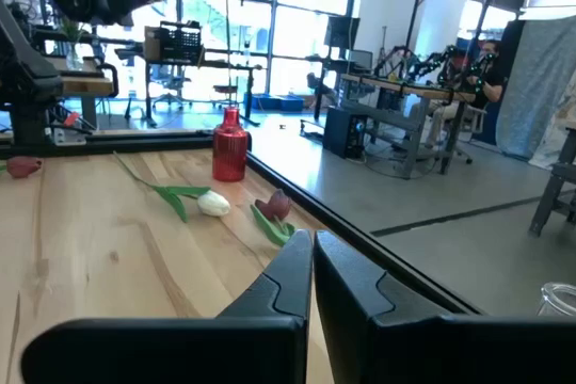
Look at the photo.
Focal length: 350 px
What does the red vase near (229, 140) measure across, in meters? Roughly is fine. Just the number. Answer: 0.06
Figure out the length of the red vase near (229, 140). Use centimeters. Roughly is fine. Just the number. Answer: 13
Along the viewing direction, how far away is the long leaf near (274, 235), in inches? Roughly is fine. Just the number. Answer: 17
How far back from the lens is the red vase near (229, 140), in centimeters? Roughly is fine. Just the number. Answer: 59
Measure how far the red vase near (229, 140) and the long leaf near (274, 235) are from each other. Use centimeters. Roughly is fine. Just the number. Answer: 22
